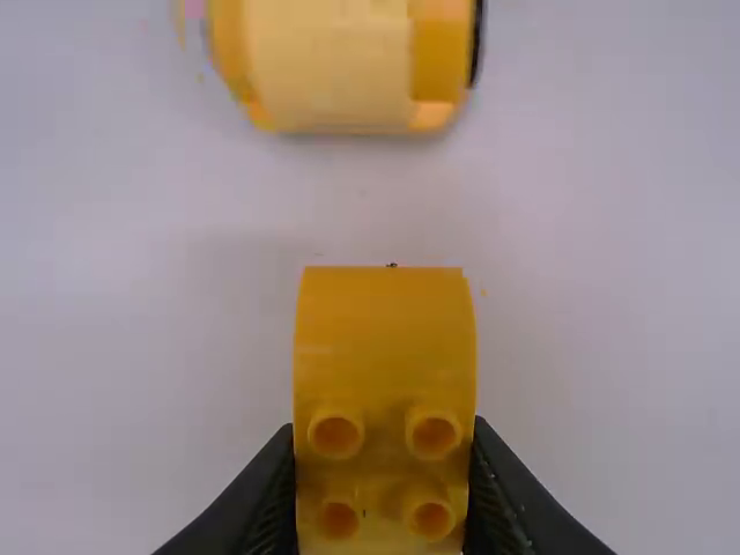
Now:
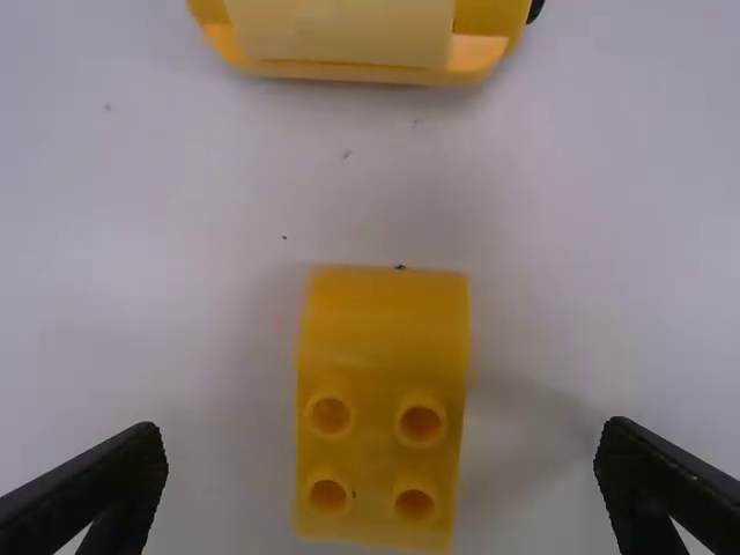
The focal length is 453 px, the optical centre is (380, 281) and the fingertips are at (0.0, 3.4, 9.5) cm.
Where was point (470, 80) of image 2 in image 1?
[434, 133]
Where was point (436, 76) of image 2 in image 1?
[406, 131]
